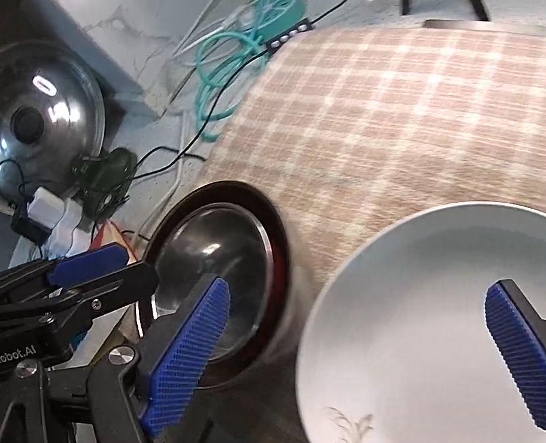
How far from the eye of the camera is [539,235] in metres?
0.153

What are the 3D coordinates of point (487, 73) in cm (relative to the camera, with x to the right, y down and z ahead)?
(18.0, -12.7, 25.9)

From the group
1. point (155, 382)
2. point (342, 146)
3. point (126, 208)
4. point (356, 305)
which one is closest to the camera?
point (155, 382)

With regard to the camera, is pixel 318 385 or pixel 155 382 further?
pixel 318 385

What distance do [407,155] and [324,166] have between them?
0.241 ft

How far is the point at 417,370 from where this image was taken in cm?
18.8

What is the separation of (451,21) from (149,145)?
0.471 metres

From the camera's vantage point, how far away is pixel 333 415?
0.188 metres

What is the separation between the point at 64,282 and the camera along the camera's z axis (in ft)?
0.710

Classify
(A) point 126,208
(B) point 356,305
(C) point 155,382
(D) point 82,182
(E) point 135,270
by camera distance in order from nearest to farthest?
(C) point 155,382
(E) point 135,270
(B) point 356,305
(A) point 126,208
(D) point 82,182

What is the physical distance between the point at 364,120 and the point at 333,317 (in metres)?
0.185

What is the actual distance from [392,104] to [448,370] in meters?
0.225

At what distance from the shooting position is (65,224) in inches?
20.52

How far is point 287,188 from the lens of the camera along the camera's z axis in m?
0.329

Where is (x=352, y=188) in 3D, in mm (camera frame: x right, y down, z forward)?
(63, -26, 287)

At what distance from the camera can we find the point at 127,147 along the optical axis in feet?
1.986

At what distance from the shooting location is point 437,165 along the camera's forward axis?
0.251 m

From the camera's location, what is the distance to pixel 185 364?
0.301 ft

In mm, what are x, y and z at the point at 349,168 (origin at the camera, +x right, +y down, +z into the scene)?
(63, -44, 296)

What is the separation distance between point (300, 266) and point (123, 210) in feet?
1.310

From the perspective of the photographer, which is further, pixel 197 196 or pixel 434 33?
pixel 434 33

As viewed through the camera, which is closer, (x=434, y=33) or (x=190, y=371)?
(x=190, y=371)

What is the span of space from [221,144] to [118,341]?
252 millimetres
